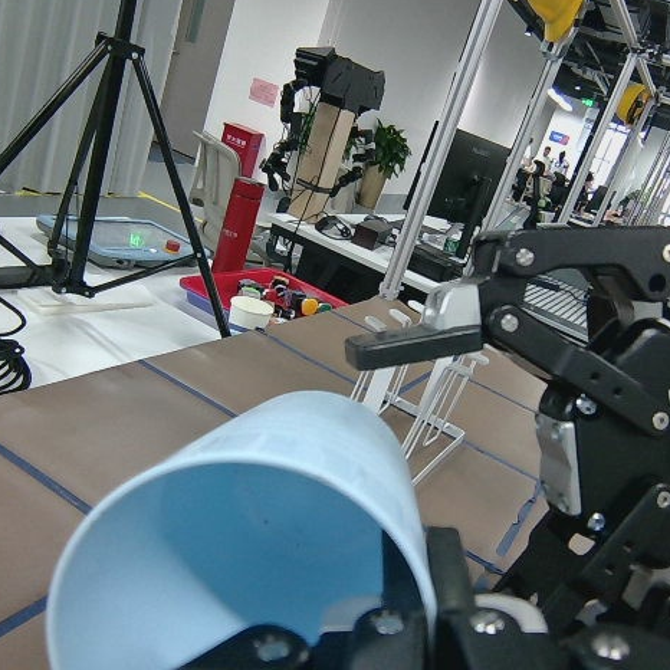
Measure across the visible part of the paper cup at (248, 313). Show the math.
Real size ≈ 6.3 cm
Edges: (231, 308), (268, 319)
Size in pixels = √((268 − 231)² + (319 − 308)²) = 39 px
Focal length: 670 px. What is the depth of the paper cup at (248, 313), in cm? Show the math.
Depth = focal length × real size ÷ size in pixels = 670 × 6.3 ÷ 39 = 108.2 cm
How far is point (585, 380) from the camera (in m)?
0.199
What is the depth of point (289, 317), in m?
1.288
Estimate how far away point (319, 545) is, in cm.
19.5
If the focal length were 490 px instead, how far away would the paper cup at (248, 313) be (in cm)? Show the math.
Depth = focal length × real size ÷ size in pixels = 490 × 6.3 ÷ 39 = 79.2 cm
